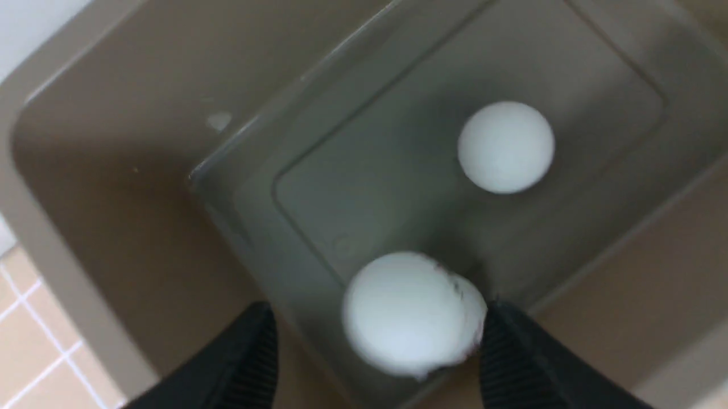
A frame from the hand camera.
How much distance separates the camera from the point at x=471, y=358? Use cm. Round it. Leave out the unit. 24
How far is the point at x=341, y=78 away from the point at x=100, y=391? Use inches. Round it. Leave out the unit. 8
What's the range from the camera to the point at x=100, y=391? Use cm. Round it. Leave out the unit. 26
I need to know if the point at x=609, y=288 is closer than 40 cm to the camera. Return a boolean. True
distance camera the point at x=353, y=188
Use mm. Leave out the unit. 255
